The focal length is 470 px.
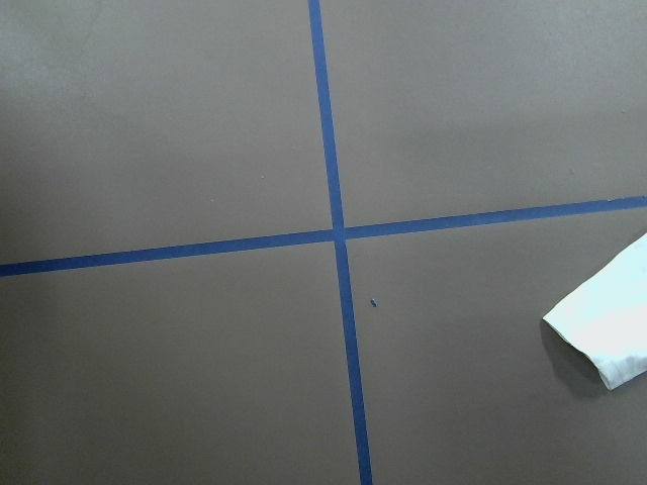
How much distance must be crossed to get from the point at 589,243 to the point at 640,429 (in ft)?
0.521

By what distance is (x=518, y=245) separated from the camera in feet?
1.300

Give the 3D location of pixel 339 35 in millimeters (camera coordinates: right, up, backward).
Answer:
(13, 183, -411)

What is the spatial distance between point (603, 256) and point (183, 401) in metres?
0.371

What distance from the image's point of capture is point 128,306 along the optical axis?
39.4cm

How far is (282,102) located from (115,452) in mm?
324

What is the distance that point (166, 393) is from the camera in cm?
38.8

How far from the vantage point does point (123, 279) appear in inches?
15.58

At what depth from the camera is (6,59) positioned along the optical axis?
41.1 centimetres

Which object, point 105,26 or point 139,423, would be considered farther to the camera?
point 105,26

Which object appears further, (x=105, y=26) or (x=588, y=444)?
(x=105, y=26)

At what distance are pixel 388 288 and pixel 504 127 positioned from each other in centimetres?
17.1

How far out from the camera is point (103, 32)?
412mm

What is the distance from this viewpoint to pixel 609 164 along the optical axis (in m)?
0.401

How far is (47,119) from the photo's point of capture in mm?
407

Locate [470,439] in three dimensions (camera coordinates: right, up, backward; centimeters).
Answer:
(12.0, -15.9, -38.4)

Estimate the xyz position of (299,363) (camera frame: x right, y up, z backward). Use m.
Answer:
(-0.020, -0.098, -0.390)

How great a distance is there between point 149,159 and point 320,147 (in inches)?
5.82

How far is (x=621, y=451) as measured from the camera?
0.383 meters

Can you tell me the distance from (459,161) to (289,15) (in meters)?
0.195

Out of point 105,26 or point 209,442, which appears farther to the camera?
point 105,26
